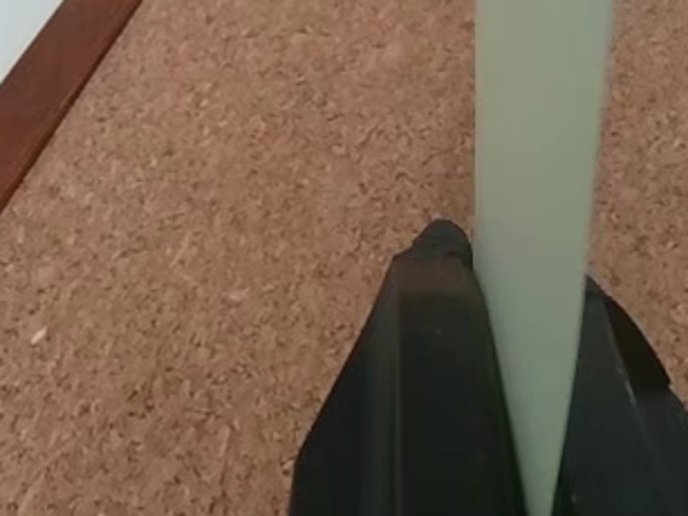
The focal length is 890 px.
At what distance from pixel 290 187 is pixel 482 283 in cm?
8.1

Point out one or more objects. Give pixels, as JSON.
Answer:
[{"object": "pale green note", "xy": [561, 66]}]

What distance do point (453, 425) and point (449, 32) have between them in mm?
127

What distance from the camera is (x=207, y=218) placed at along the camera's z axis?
0.159 m

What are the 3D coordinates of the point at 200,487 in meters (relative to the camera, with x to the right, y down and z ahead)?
(-0.020, 0.032, 0.130)

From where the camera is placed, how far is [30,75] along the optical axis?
0.622 feet

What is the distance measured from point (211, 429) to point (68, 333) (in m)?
0.032

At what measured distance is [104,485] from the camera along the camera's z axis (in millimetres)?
133

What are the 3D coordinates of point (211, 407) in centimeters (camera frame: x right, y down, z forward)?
(-2.0, 2.2, 13.7)

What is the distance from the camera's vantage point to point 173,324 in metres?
0.147

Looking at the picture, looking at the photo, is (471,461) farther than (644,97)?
No

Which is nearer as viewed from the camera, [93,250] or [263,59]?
[93,250]

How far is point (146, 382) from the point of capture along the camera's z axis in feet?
0.465

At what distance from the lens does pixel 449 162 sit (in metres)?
0.157

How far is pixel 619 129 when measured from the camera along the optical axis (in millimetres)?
156

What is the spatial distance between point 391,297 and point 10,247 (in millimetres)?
107

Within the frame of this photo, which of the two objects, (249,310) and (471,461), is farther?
(249,310)

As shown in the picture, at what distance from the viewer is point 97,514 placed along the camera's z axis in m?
0.130
